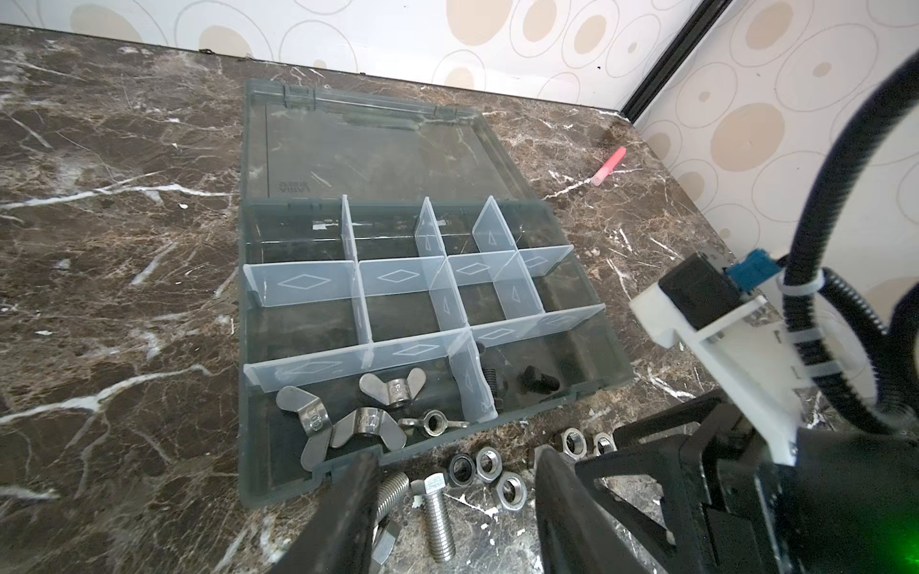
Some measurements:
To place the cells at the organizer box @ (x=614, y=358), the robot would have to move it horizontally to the right in the image.
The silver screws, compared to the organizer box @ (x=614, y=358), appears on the left side in the image.
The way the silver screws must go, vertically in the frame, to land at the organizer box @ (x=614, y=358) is up.
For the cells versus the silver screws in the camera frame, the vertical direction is up.
